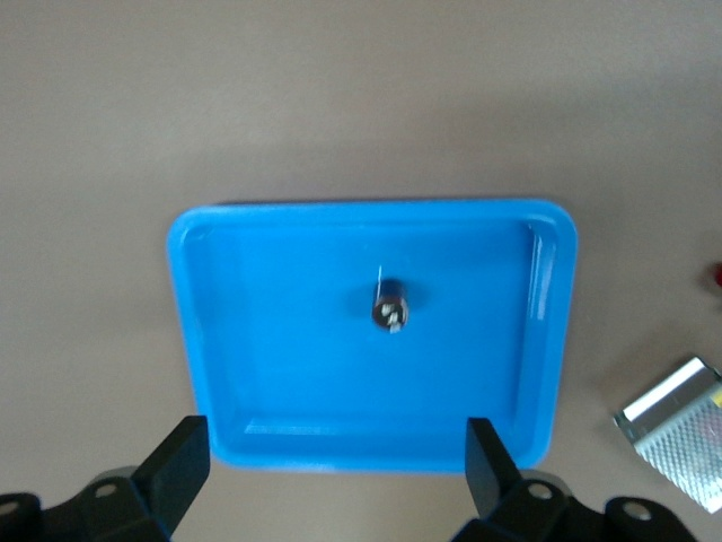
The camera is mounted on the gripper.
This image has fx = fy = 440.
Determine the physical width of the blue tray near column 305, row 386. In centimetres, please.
around 33.4cm

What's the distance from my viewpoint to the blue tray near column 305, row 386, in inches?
around 17.1in

